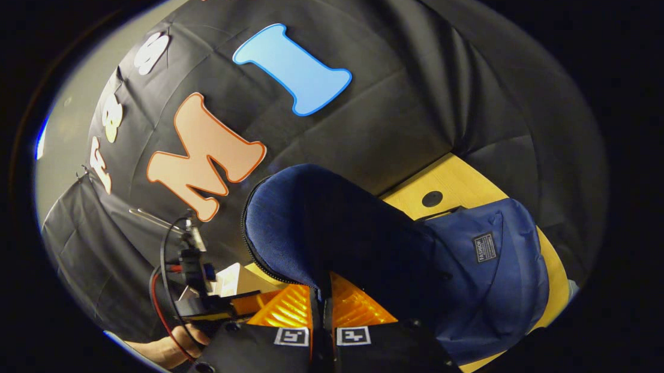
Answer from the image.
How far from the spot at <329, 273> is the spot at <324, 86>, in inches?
The direct distance between the spot at <324, 86> and the spot at <329, 273> works out to 15.6 inches.
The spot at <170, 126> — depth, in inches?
The distance from the camera to the spot at <170, 126> is 15.1 inches.
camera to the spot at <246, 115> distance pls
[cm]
The camera sees the spot at <246, 115> at a depth of 39.2 centimeters.
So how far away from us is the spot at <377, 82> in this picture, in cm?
The z-distance from the camera to the spot at <377, 82> is 35.8 centimeters.
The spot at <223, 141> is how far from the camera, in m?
From the lens, the spot at <223, 141> is about 0.420 meters away.
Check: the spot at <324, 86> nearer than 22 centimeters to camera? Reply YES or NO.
NO.
